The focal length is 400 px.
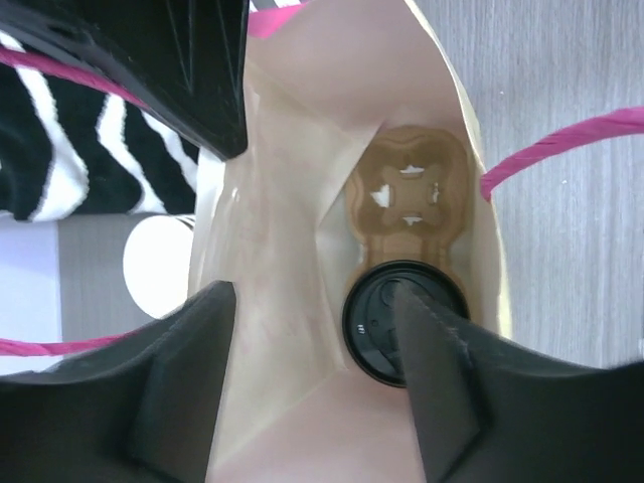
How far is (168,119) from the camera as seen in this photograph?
139 mm

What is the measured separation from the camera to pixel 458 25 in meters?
0.353

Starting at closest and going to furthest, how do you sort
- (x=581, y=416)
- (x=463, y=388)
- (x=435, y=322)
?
(x=581, y=416) → (x=463, y=388) → (x=435, y=322)

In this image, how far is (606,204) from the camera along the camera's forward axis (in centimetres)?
31.7

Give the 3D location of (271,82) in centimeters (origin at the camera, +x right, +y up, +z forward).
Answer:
(-2.7, 8.5, 20.8)

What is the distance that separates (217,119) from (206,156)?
2.0cm

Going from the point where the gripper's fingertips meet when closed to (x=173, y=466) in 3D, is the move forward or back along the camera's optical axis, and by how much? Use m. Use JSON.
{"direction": "back", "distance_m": 0.062}

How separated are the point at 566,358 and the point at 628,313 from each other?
0.060m

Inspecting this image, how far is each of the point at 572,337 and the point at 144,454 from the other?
356 millimetres

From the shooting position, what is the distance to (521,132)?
0.338m

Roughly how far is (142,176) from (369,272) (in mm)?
258

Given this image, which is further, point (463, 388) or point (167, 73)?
point (167, 73)

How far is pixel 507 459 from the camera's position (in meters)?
0.067

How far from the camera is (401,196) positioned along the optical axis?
13.92 inches

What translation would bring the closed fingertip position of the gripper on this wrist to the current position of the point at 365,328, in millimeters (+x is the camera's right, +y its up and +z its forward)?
(33, -41, 125)

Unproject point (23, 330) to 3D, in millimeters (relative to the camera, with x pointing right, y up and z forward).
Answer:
(-414, -120, 541)

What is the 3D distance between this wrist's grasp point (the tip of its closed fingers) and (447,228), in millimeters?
217

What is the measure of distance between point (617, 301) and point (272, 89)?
0.314m

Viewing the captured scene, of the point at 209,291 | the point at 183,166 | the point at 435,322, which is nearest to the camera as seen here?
the point at 435,322

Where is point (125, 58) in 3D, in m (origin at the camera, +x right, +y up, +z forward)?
(-0.053, 0.049, 0.104)

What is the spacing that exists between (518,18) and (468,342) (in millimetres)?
353

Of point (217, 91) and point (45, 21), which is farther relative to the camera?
point (217, 91)

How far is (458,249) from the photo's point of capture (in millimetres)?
326

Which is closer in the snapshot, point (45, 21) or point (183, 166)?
point (45, 21)

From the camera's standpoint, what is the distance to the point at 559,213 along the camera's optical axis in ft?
1.080

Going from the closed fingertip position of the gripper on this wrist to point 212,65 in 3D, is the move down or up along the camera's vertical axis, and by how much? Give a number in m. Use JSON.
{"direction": "up", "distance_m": 0.079}

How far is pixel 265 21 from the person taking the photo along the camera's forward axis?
15.9 cm
